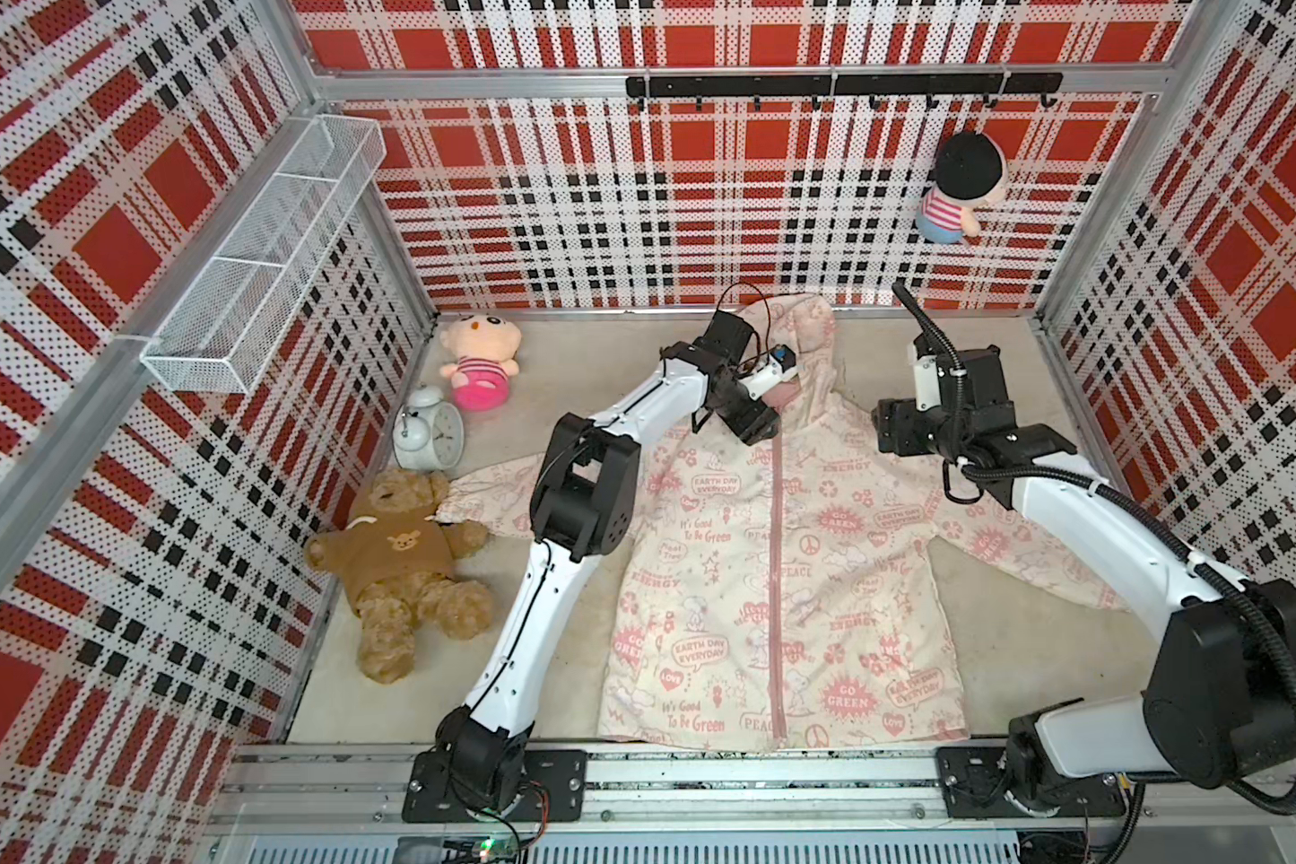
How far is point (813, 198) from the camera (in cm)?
110.8
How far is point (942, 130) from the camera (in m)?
1.003
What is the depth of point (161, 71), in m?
0.683
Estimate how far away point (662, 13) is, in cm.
85.9
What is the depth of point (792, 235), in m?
1.169
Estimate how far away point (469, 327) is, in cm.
109.6
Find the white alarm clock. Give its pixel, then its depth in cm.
(430, 432), 94.4 cm
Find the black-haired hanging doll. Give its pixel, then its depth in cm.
(969, 168), 94.2 cm
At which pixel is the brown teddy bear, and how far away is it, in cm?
(395, 558), 85.1 cm
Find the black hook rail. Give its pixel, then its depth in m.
(1050, 84), 0.910 m
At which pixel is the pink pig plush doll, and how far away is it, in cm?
(482, 364), 107.3 cm
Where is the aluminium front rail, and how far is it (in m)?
(656, 816), 0.743 m
